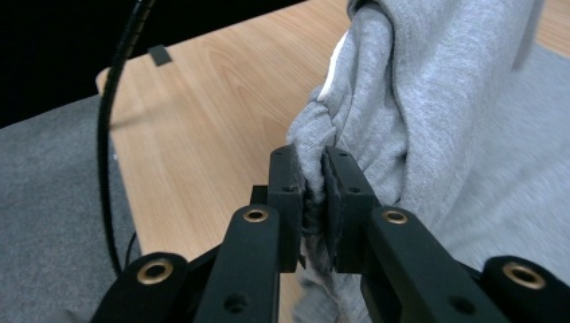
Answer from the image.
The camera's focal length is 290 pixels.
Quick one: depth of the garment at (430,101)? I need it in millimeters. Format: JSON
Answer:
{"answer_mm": 158}
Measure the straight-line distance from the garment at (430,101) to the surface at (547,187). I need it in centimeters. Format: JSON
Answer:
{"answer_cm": 14.1}
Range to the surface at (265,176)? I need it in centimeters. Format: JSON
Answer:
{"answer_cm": 24.4}
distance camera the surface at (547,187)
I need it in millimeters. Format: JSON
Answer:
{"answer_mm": 217}
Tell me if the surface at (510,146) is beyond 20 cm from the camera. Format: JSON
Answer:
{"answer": true}
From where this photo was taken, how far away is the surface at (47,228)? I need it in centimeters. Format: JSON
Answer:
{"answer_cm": 94.0}
